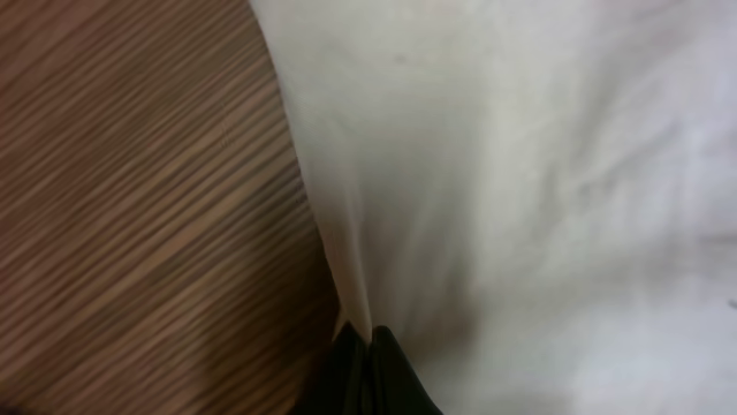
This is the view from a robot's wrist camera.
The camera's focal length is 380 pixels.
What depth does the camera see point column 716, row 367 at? approximately 114 mm
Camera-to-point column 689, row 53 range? approximately 119 mm
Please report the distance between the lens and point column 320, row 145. approximately 123 mm
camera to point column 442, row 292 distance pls approximately 118 mm
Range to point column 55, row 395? approximately 124 mm
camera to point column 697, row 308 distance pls approximately 115 mm
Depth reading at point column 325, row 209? approximately 122 mm
